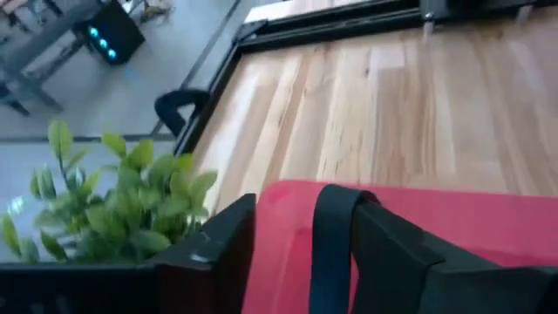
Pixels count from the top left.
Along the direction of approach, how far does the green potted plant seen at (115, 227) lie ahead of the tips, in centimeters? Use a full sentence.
The approach-axis offset between the TCP and the green potted plant seen at (115, 227) is 4.5 centimeters.

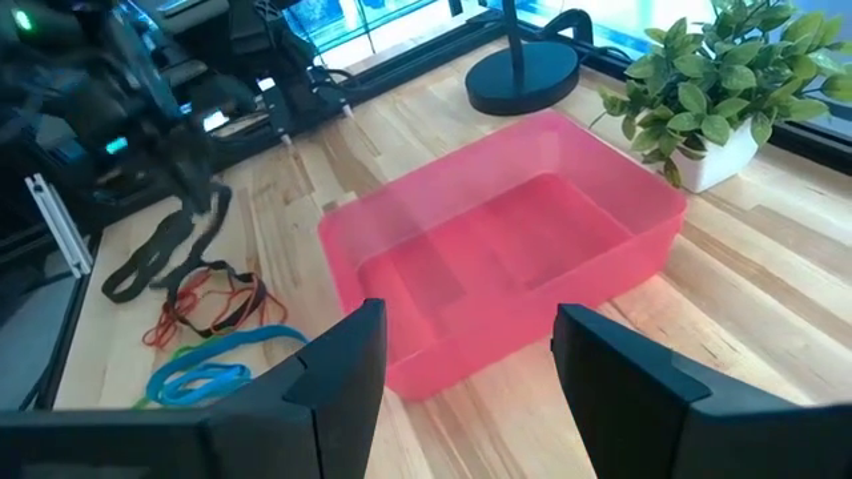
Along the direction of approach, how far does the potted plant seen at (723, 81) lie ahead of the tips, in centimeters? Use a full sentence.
The approach-axis offset between the TCP and the potted plant seen at (723, 81) is 21.3 centimeters.

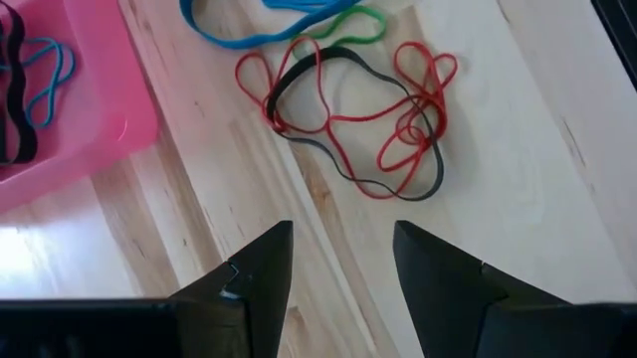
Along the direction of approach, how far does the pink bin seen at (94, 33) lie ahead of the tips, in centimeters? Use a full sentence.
The approach-axis offset between the TCP and the pink bin seen at (94, 33) is 16.5 centimeters.

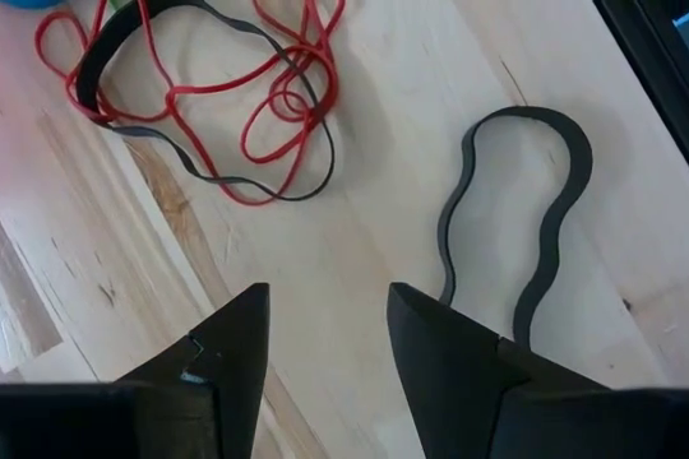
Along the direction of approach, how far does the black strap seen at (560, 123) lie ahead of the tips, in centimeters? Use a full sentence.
The approach-axis offset between the TCP and the black strap seen at (560, 123) is 9.8 centimeters.

